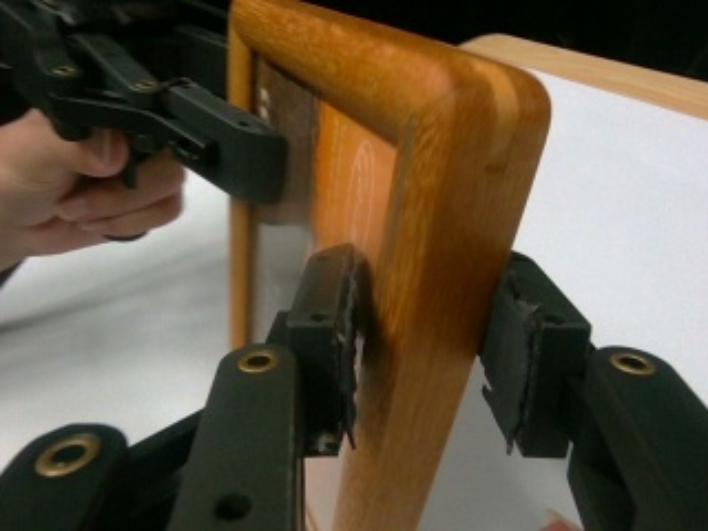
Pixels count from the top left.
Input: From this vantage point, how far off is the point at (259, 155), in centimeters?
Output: 12.2 centimeters
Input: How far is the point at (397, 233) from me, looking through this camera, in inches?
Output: 3.1 inches
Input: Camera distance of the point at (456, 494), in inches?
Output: 7.2 inches
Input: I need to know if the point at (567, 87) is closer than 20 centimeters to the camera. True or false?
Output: false
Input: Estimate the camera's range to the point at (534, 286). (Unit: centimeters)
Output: 8.1 centimeters
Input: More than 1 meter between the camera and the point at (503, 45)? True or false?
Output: false
